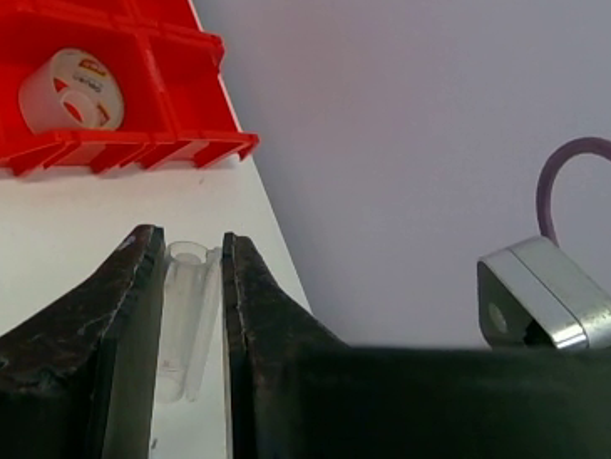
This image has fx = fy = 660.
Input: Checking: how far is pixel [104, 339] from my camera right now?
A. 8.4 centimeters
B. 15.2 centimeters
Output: A
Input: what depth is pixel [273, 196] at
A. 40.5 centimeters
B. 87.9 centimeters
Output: B
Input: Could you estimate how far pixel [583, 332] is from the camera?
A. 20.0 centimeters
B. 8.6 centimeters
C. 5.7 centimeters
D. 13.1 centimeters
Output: A
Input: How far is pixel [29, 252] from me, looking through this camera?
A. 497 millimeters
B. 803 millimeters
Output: A
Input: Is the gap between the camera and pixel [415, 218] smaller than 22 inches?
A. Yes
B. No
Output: B
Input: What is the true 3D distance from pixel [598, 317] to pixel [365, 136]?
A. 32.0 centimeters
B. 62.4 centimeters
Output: B
